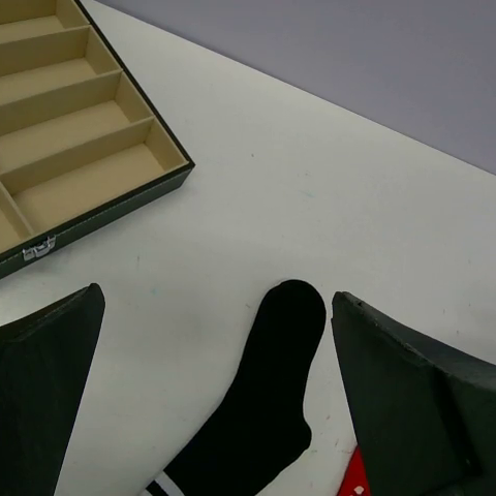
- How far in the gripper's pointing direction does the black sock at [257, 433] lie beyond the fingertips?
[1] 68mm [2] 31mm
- [2]
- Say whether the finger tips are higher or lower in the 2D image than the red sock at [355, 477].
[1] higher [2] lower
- [1]
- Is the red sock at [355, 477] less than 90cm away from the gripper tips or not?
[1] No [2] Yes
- [2]
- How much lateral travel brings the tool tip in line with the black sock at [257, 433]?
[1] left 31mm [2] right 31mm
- [2]
